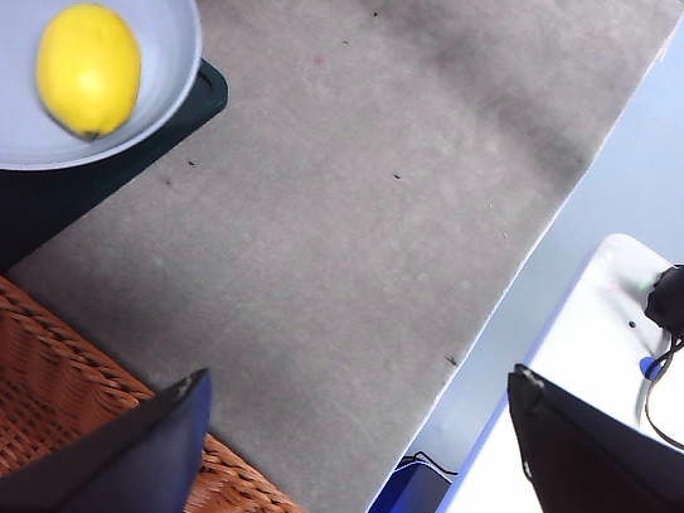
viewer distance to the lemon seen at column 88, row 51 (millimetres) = 389
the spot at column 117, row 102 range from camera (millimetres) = 400
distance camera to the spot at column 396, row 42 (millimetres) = 563
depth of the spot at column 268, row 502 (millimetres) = 295
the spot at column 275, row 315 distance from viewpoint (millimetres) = 408
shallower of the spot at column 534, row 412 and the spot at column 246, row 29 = spot at column 534, row 412
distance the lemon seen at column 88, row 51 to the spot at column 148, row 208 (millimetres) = 110
